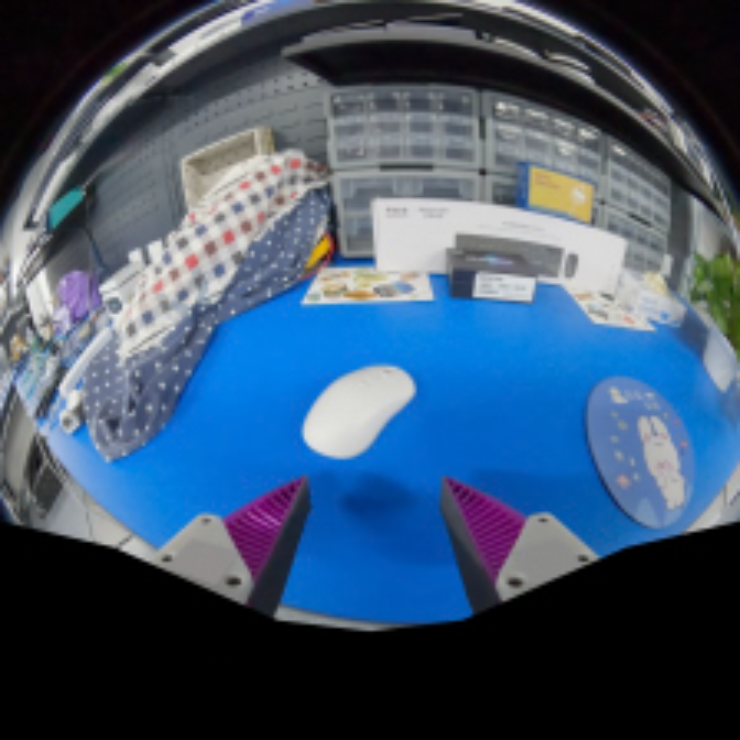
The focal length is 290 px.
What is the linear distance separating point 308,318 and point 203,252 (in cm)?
20.2

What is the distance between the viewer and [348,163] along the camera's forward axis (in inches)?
17.18

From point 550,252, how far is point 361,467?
49.4cm

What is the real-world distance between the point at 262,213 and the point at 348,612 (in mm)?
540

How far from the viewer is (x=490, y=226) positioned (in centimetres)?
42.4

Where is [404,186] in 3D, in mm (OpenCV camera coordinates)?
(63, -337, 456)

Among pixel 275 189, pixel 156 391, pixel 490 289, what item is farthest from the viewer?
pixel 275 189

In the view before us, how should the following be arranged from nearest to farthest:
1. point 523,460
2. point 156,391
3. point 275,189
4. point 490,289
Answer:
point 523,460 < point 156,391 < point 490,289 < point 275,189

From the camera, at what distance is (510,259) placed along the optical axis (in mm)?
426

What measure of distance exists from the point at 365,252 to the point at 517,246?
300mm

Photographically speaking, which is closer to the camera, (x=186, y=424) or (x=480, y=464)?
(x=480, y=464)

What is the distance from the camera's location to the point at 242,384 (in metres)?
0.319

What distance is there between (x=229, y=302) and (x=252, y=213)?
0.512 feet

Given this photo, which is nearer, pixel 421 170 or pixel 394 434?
pixel 394 434

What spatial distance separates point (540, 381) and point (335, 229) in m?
0.475

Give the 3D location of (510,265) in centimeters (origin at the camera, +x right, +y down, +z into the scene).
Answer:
(22.7, -16.8, 41.0)

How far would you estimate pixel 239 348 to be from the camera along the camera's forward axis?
373mm

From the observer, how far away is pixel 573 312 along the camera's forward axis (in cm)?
39.8

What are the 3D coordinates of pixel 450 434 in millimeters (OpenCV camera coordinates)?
(73, 59, 251)

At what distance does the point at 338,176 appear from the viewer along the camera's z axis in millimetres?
453

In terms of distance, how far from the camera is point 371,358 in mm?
338

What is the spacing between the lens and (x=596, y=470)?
0.642 feet

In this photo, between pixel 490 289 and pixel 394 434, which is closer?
pixel 394 434
